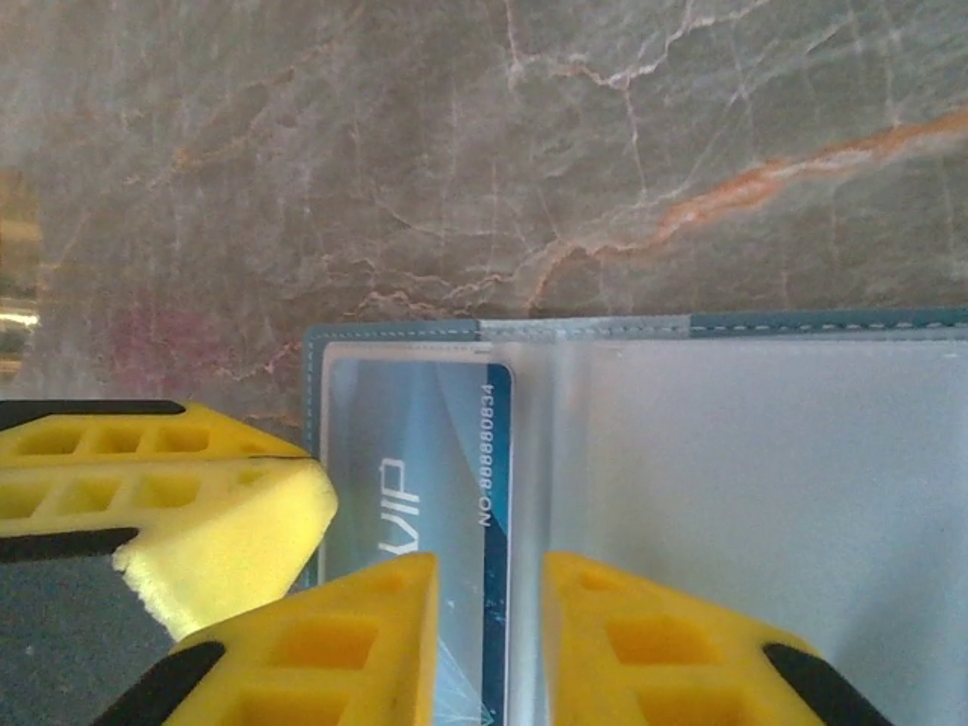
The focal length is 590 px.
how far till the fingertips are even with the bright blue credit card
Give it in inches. ~1.7 in
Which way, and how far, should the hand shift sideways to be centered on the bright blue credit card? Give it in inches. left 0.6 in
